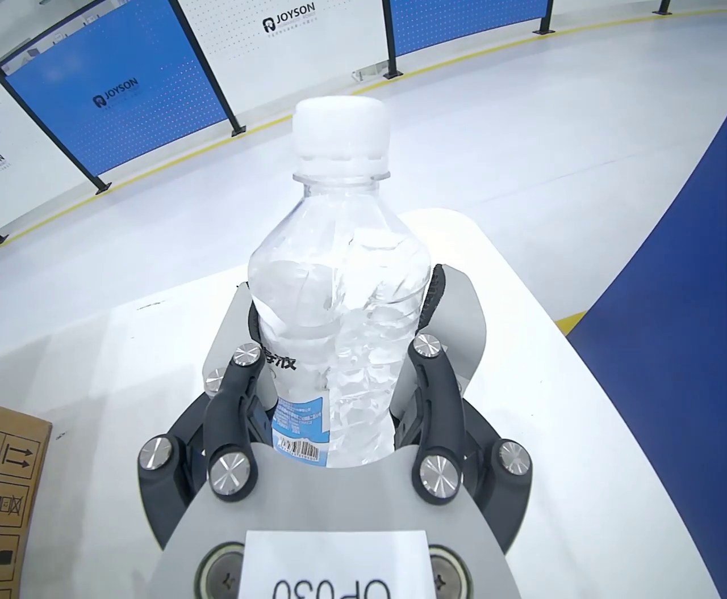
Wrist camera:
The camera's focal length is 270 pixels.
Checking point (266,144) against point (579,137), the farther from the camera turns out to be point (266,144).
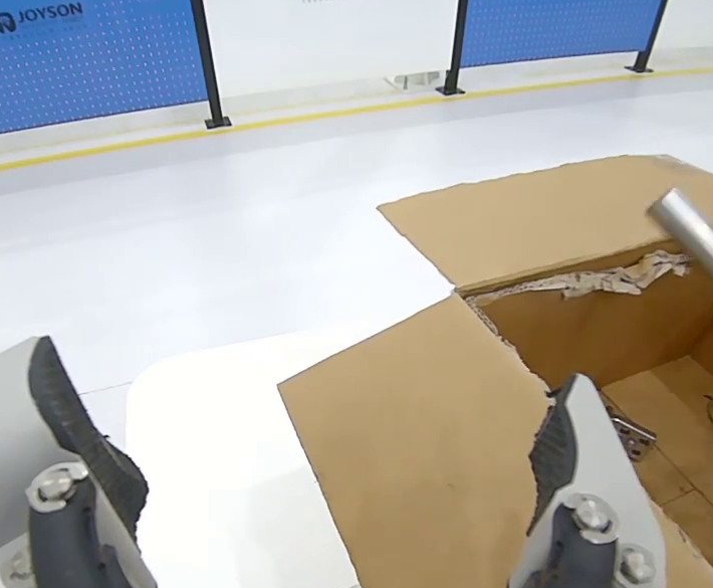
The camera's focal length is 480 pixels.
Checking point (44,112) against point (521,83), the farther from the camera turns out to be point (521,83).
